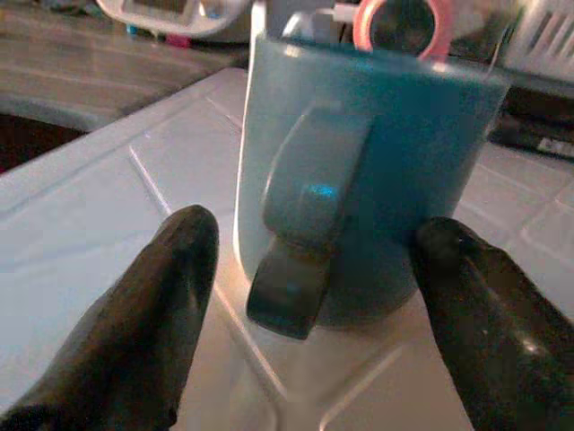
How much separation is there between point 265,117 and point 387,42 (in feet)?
1.409

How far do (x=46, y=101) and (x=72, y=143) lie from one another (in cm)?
9.2

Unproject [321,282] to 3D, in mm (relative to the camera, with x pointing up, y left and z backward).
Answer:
(-17, -8, -87)

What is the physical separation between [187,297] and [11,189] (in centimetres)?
14.4

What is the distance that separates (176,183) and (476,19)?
1.513 feet

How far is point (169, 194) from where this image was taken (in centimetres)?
19.3

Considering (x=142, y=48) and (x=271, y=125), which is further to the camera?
(x=142, y=48)

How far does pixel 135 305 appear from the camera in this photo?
62mm

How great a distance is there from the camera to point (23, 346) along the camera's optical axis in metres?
0.101

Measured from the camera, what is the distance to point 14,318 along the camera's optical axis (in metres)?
0.108

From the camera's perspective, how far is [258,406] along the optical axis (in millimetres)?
97

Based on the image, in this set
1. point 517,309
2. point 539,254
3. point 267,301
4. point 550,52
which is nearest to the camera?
point 517,309

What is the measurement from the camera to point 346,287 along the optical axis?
10.4cm

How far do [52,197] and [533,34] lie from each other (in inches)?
21.62

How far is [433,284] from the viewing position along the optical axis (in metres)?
0.085

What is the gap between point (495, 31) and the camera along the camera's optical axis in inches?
18.35

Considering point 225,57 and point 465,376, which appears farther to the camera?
point 225,57

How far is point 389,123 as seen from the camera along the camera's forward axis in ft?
0.254

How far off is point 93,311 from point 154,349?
0.48 inches

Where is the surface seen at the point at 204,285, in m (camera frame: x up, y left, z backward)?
(-0.018, 0.020, -0.088)

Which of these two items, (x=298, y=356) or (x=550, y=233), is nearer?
(x=298, y=356)

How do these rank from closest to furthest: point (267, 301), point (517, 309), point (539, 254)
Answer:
point (517, 309), point (267, 301), point (539, 254)

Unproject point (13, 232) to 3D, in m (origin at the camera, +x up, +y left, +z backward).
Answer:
(-0.008, 0.108, -0.141)
